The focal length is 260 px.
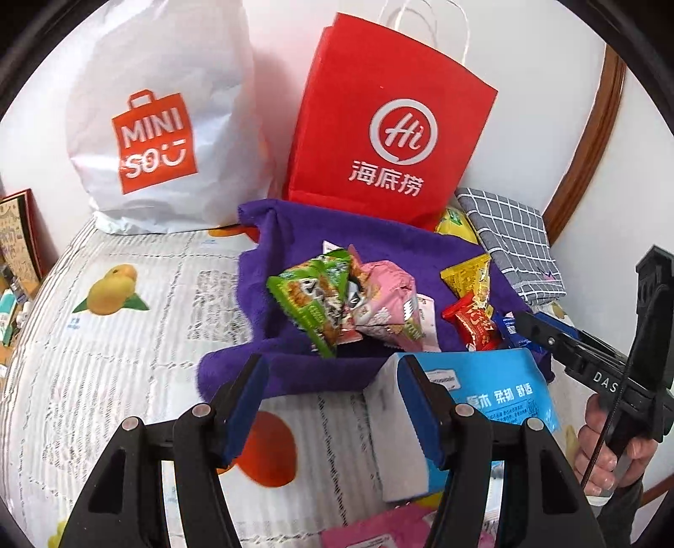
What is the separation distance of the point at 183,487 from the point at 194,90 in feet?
0.844

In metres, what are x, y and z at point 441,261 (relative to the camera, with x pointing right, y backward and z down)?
(0.159, -0.354, -0.046)

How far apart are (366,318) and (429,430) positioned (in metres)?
0.126

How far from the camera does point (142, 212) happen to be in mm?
218

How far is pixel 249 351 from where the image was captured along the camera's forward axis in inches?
5.66

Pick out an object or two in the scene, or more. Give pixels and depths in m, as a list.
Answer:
- blue tissue pack (497,392): 0.140 m
- fruit-printed bedcover (126,337): 0.156 m

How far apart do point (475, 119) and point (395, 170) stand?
13.6 cm

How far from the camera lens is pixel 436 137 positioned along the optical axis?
256 millimetres

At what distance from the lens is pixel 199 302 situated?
201 mm

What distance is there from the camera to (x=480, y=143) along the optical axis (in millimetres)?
374

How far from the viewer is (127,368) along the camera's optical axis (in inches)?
5.51

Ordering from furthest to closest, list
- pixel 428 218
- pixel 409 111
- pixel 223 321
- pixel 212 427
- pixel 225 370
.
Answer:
pixel 428 218 > pixel 409 111 > pixel 223 321 > pixel 225 370 > pixel 212 427

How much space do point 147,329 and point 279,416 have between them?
12.5 centimetres

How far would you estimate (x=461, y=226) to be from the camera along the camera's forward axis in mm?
378

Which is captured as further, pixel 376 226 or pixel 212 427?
pixel 376 226

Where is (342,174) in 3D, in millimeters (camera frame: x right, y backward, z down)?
(11, -284, -139)

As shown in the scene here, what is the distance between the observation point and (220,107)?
6.69 inches
